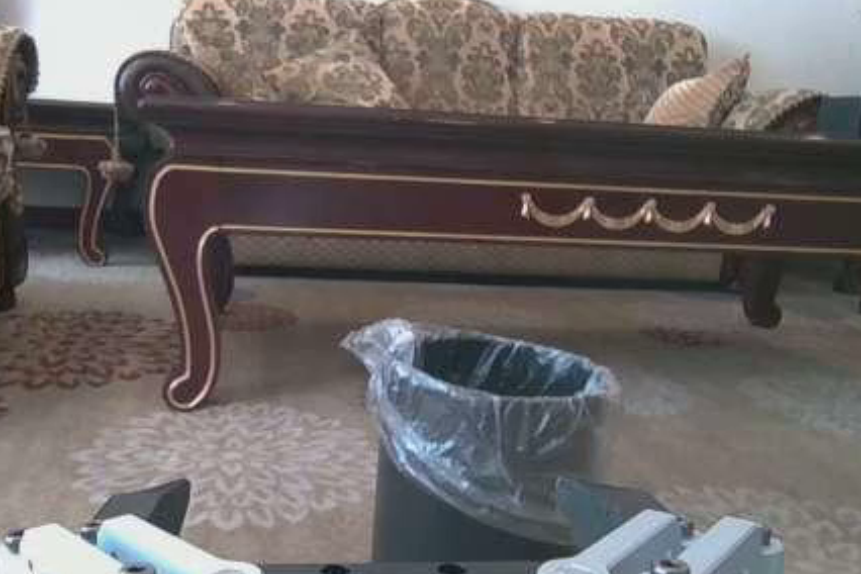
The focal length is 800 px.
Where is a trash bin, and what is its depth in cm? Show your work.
Location: (486, 417)
Opposite edges: (380, 440), (599, 440)
Apparent size = 599 - 380 = 219 px
Actual size ~ 19.9 cm
Distance = focal length * actual size / apparent size = 800 * 19.9 / 219 = 72.7 cm
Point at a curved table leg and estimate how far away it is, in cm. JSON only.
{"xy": [760, 271], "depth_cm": 218.0}
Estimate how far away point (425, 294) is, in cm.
241.1
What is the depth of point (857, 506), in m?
1.121
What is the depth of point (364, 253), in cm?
246.4
